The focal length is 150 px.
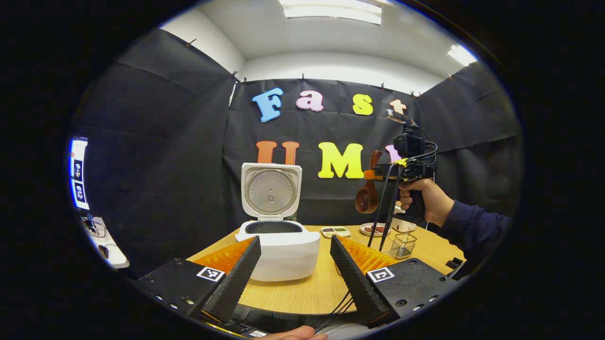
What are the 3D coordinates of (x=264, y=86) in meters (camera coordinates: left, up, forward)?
(0.341, 0.895, 1.149)

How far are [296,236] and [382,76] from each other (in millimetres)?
2051

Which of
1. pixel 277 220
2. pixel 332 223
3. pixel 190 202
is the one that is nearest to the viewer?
pixel 277 220

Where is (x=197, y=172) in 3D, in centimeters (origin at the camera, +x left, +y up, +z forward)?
(68.7, -0.2, 82.3)

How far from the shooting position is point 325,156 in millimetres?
1133

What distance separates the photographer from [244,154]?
1095 mm

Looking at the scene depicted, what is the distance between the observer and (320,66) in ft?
5.191

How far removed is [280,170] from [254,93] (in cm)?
104.4

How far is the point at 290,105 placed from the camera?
45.59 inches

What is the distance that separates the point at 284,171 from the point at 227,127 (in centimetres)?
85.8

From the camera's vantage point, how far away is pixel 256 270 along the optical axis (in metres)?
0.294

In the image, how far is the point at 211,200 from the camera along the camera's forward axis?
0.928m

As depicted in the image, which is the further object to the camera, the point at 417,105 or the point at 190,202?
the point at 417,105

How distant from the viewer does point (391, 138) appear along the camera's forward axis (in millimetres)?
1100

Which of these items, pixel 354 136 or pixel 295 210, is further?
pixel 354 136

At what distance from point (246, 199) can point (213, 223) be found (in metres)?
0.649

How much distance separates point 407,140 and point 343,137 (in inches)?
36.01

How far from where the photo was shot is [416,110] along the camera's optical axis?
1079mm

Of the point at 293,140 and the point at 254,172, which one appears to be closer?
the point at 254,172

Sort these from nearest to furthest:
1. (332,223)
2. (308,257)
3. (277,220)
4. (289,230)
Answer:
1. (308,257)
2. (289,230)
3. (277,220)
4. (332,223)

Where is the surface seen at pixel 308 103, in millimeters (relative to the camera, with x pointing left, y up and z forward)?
(-63, 670, 1163)

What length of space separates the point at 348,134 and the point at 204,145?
1092 mm

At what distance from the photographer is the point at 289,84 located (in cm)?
116.6
